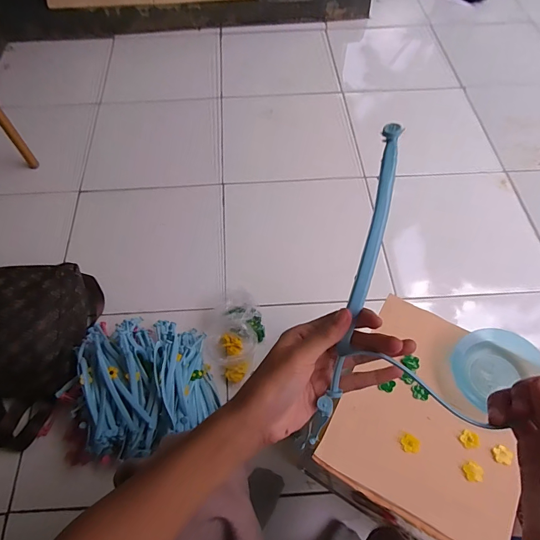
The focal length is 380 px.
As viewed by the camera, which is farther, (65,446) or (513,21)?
(513,21)

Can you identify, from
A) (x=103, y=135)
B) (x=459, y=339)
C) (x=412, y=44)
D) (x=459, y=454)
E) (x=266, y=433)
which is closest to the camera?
(x=266, y=433)

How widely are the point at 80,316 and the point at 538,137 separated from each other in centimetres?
127.9

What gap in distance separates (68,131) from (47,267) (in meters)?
0.602

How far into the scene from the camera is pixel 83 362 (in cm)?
64.8

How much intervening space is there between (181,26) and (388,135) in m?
1.451

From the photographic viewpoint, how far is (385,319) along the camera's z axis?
559 mm

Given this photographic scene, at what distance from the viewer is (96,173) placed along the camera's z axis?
1095 mm

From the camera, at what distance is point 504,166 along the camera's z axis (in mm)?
1119

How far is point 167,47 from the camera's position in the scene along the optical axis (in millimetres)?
1414

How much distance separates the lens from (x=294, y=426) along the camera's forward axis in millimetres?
272

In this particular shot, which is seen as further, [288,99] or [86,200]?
[288,99]

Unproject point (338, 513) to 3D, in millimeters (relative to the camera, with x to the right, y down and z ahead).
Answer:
(120, 430, 605)

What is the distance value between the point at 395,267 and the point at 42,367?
1052 mm

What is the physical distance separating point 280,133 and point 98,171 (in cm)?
54.4

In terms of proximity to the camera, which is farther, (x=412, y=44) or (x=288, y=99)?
(x=412, y=44)

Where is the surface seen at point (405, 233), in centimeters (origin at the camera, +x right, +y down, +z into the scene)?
(43.6, -10.1, 125.9)

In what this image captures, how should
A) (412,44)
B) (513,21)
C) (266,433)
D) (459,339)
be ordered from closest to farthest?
(266,433) < (459,339) < (513,21) < (412,44)

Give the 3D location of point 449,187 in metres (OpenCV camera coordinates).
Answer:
(0.527, -0.225, 1.169)

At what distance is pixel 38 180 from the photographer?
1058 millimetres

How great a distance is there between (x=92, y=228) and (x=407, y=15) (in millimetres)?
1556

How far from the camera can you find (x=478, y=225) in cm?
112.3

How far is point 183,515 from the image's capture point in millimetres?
257
